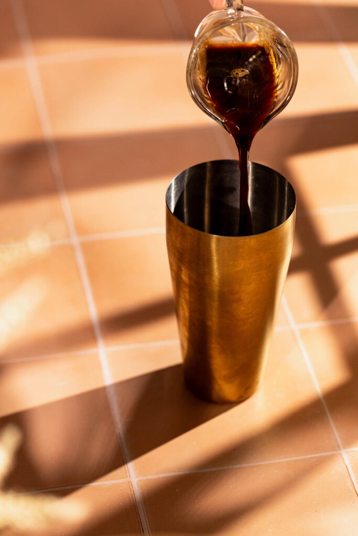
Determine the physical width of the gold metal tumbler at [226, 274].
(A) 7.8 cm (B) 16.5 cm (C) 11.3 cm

(A) 7.8 cm

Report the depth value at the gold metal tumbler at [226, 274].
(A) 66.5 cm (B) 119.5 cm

(A) 66.5 cm

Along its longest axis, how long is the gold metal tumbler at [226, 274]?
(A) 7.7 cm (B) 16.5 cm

(B) 16.5 cm

